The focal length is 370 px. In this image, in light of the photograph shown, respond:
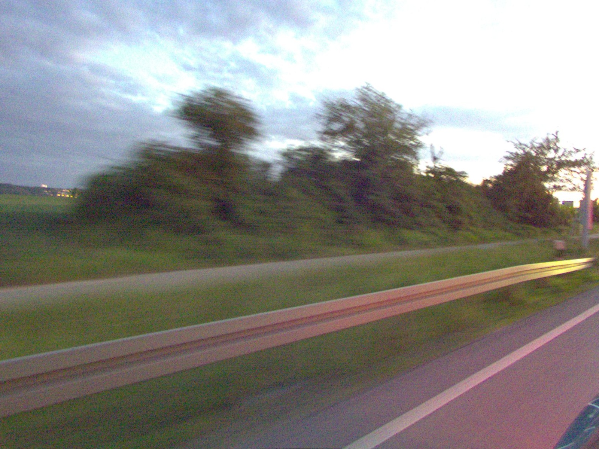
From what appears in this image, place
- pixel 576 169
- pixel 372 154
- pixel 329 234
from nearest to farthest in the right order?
pixel 329 234, pixel 372 154, pixel 576 169

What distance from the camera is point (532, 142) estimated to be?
119ft

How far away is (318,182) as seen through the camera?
1907cm

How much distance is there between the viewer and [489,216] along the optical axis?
1213 inches

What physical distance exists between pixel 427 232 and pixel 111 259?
1653cm

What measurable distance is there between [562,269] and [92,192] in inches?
625

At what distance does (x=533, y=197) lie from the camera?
125 ft

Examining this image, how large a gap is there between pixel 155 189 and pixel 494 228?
25.5 metres

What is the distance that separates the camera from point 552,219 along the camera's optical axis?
3700 centimetres

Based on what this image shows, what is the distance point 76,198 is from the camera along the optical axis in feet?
48.1

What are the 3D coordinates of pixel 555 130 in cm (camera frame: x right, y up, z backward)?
(2608, 920, -3771)

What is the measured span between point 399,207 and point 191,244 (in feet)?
43.6

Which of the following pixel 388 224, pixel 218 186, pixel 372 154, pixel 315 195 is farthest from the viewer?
pixel 372 154

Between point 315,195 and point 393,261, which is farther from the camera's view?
point 315,195

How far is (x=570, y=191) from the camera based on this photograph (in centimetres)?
3941

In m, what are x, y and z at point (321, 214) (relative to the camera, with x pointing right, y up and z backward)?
(0.97, 0.40, -16.50)

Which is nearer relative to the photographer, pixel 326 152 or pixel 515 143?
pixel 326 152

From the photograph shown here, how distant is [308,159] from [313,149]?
1313mm

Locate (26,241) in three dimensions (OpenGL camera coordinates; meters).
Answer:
(-7.75, -0.48, -10.59)

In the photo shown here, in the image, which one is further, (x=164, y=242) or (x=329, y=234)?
(x=329, y=234)

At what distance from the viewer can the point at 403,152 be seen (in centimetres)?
2206

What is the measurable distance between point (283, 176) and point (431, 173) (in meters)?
17.6

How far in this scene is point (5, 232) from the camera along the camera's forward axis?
1146 centimetres
